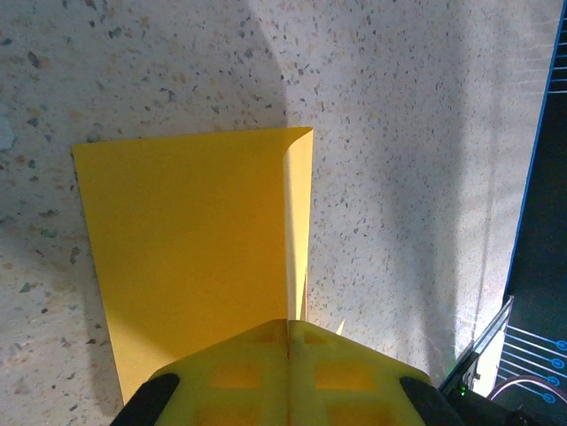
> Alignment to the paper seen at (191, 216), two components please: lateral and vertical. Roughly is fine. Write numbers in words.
Left thirty-four millimetres, up sixteen millimetres.
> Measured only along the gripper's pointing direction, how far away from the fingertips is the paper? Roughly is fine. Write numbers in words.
Thirty-nine millimetres.
